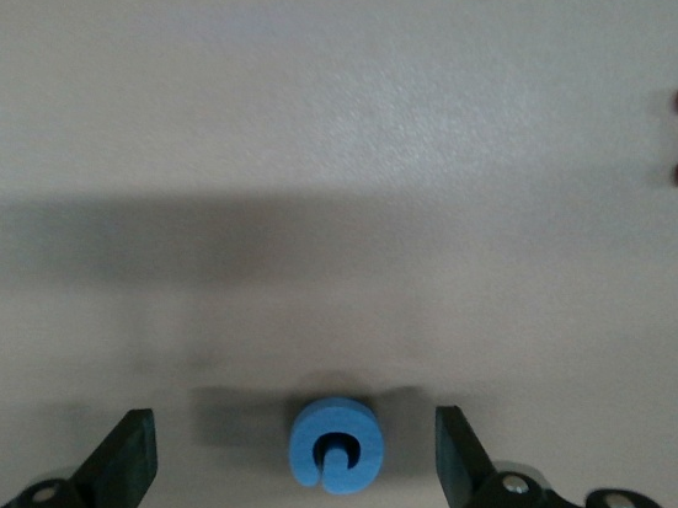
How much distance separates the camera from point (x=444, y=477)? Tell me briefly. Along the camera's viewing axis, point (x=444, y=477) is 14.0 cm out.
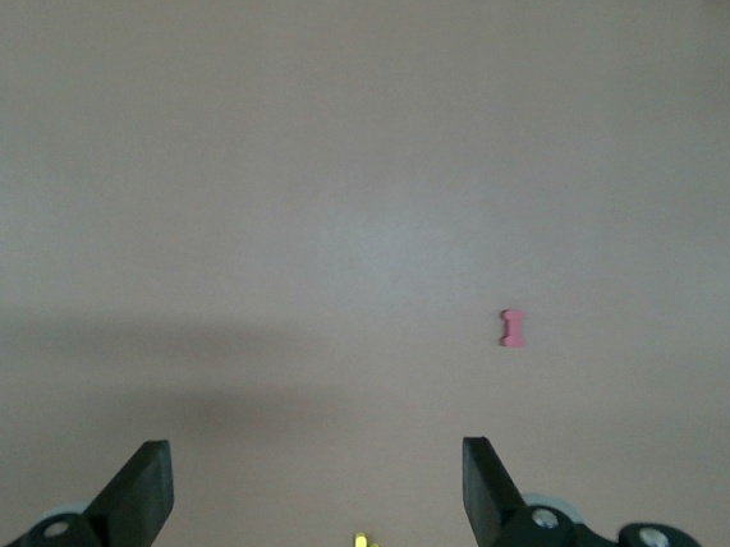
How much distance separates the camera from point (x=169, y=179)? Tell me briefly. Along the camera's viewing axis, point (x=169, y=179) is 39.5 cm out.
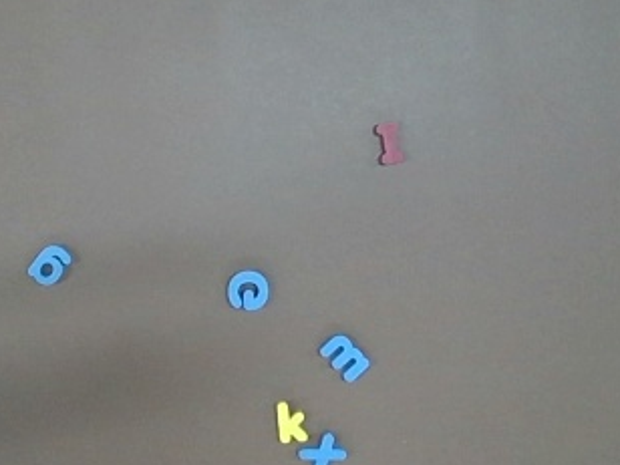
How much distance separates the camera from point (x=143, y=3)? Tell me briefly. Along the camera's viewing axis, point (x=143, y=3) is 58.3 cm out.
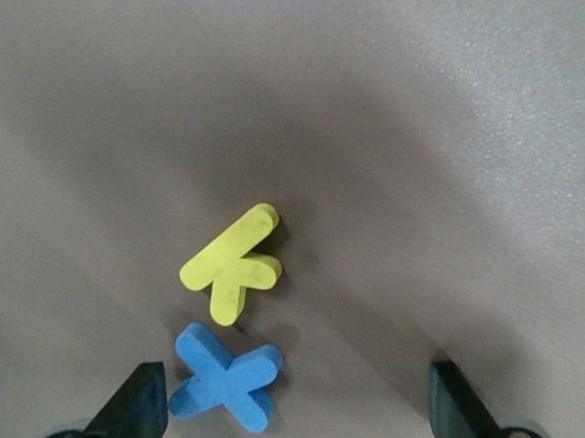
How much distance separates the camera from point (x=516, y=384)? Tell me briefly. Along the camera's viewing axis, point (x=516, y=384) is 13.5 cm out.
